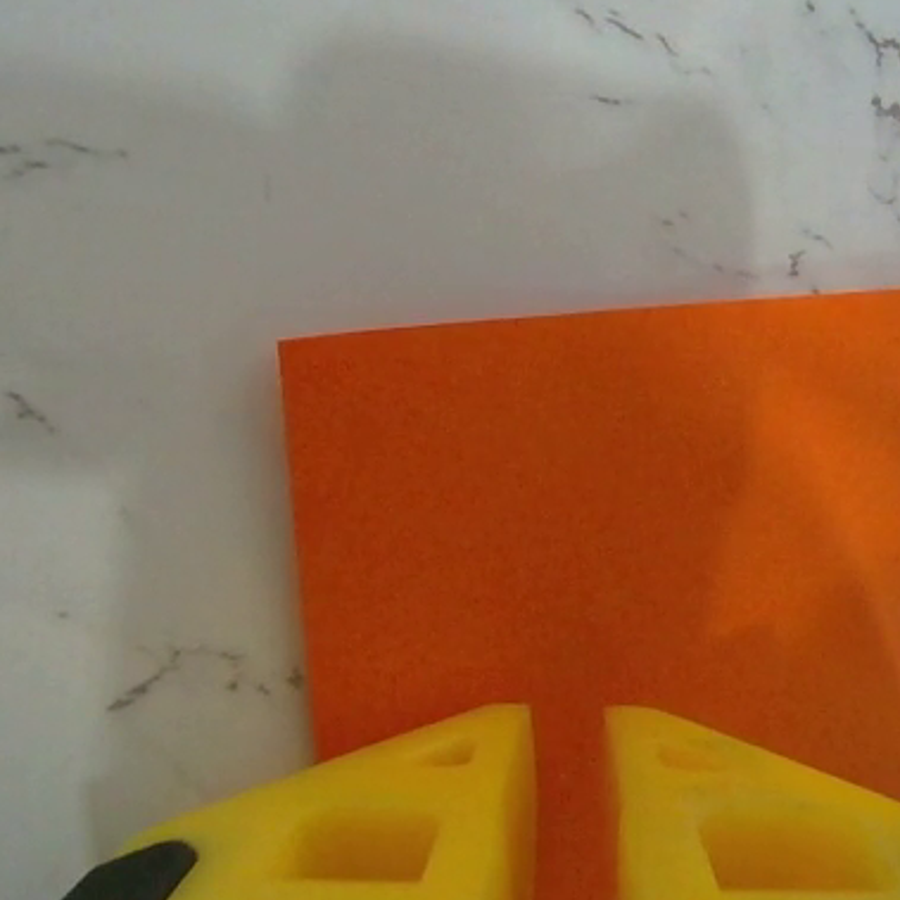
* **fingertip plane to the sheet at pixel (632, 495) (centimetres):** 1.4
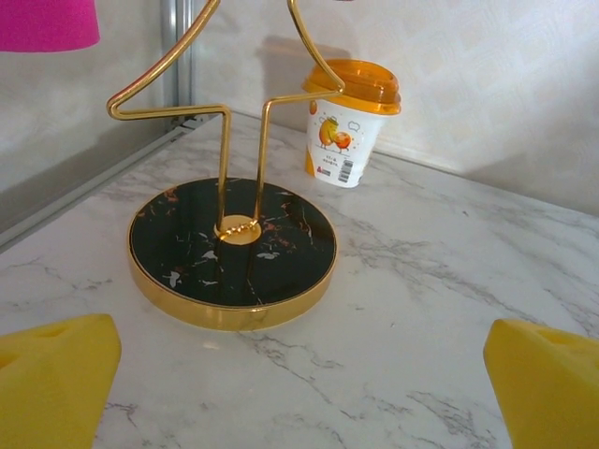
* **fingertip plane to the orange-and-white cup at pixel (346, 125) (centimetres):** 27.9
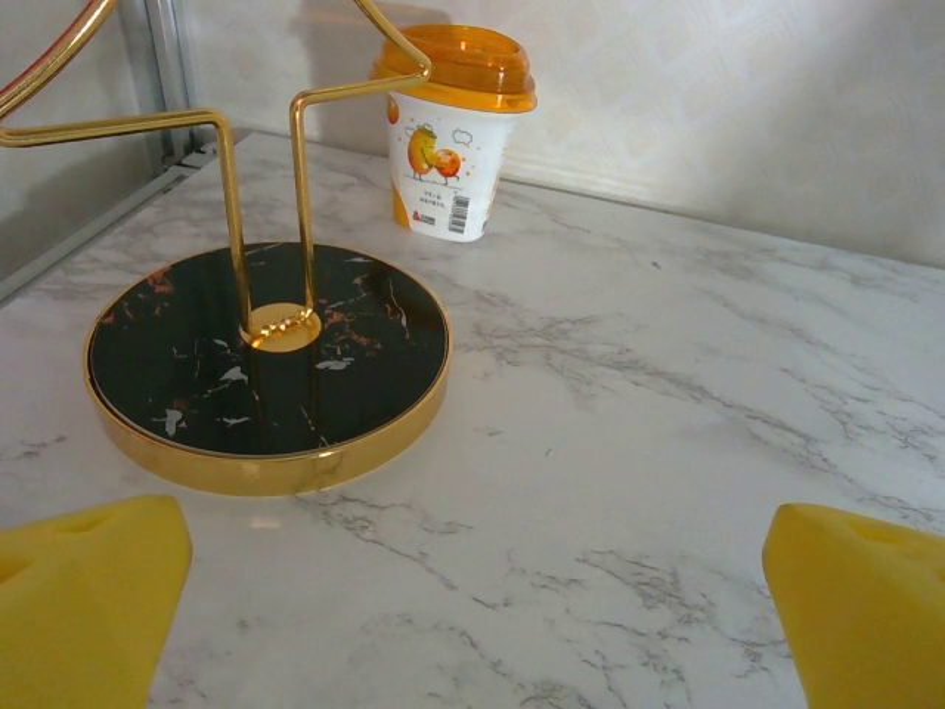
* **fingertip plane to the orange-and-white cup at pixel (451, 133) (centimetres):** 27.7
